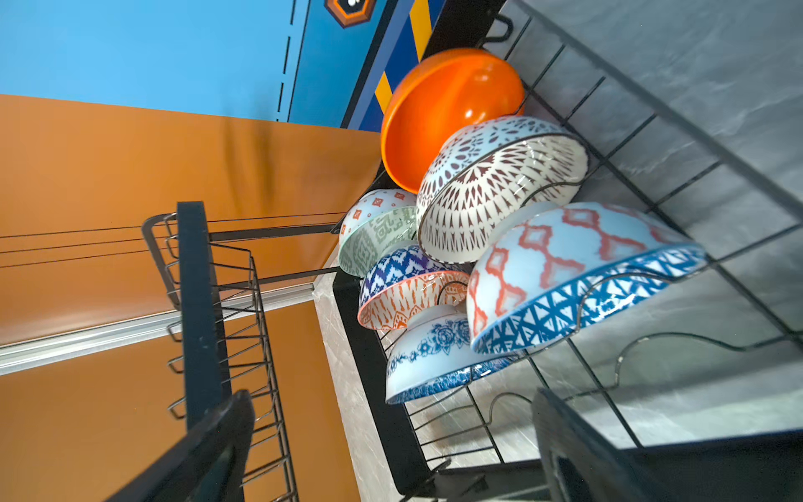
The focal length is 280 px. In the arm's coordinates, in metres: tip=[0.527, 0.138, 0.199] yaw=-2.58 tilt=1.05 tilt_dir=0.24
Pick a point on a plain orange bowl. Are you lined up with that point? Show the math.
Plain orange bowl: pixel (461, 89)
Where the gripper would land if lowered straight down: (608, 301)
Error right in the image ~ -0.091 m
Error up in the image ~ 0.132 m
Image right, in the arm's axes = (cos(yaw), sin(yaw)) = (cos(-2.58), sin(-2.58)) = (-0.846, -0.533)
Image up, in the arm's axes = (-sin(yaw), cos(yaw)) = (0.533, -0.846)
Move = error right * image right + error up * image up = -0.091 * (-0.846, -0.533) + 0.132 * (0.533, -0.846) = (0.147, -0.063) m
Goal = tip + move = (0.527, 0.138) + (0.147, -0.063) = (0.674, 0.075) m
Distance to move = sqrt(0.147**2 + (-0.063)**2) = 0.160 m
Lined up (within 0.02 m)? 0.160 >= 0.02, so no
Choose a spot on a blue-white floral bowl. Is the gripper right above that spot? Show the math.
Blue-white floral bowl: pixel (433, 361)
Where the gripper would land if lowered straight down: (608, 301)
Error right in the image ~ -0.068 m
Error up in the image ~ -0.048 m
Image right, in the arm's axes = (cos(yaw), sin(yaw)) = (cos(-2.58), sin(-2.58)) = (-0.846, -0.533)
Image up, in the arm's axes = (-sin(yaw), cos(yaw)) = (0.533, -0.846)
Move = error right * image right + error up * image up = -0.068 * (-0.846, -0.533) + (-0.048) * (0.533, -0.846) = (0.032, 0.077) m
Goal = tip + move = (0.527, 0.138) + (0.032, 0.077) = (0.559, 0.215) m
Distance to move = sqrt(0.032**2 + 0.077**2) = 0.083 m
Lined up (within 0.02 m)? 0.083 >= 0.02, so no
